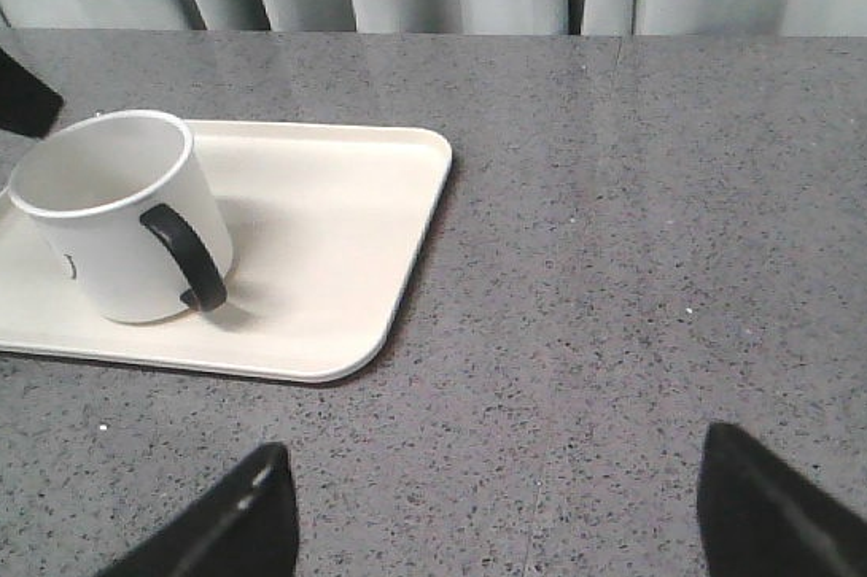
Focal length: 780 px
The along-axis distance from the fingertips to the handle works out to 27.6 cm.
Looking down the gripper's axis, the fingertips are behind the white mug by 34.9 cm.
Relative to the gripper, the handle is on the left.
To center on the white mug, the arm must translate left.
